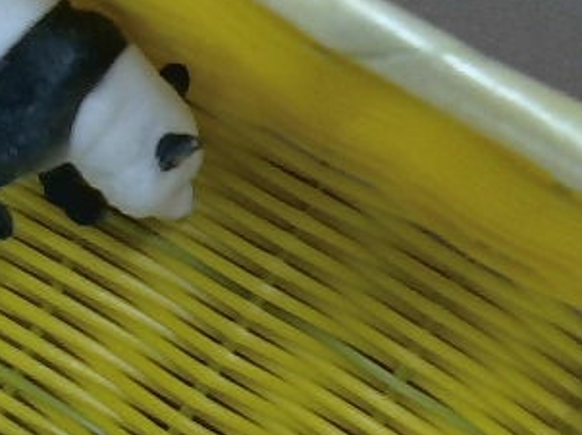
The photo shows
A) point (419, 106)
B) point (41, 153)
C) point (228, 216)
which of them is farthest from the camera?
point (228, 216)

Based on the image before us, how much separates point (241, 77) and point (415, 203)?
4.3 cm

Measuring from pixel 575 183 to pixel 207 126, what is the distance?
3.30 inches

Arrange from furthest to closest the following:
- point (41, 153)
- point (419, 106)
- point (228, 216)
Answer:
point (228, 216) > point (41, 153) > point (419, 106)

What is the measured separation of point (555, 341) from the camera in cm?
18.7

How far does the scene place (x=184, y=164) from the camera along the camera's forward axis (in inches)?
6.49

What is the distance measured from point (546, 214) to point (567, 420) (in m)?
0.06

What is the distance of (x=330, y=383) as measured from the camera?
0.629 feet

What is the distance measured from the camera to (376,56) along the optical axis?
0.406ft

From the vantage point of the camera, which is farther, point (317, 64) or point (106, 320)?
point (106, 320)

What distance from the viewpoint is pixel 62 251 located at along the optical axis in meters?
0.19

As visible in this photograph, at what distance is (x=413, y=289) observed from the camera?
188 mm

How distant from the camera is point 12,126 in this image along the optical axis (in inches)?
5.99

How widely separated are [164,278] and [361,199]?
45 mm

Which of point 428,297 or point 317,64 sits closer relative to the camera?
point 317,64

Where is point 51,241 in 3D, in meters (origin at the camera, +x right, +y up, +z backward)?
(-0.052, -0.005, -0.188)

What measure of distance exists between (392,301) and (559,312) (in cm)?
3.3

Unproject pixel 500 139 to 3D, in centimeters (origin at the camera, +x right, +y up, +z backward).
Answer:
(2.8, 1.1, -12.6)

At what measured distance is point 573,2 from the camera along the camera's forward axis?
0.19 metres

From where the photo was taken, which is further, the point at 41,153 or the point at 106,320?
the point at 106,320

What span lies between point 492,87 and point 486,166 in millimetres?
20

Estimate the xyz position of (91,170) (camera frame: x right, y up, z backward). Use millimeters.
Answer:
(-37, 9, -161)

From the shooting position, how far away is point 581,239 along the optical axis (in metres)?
0.15
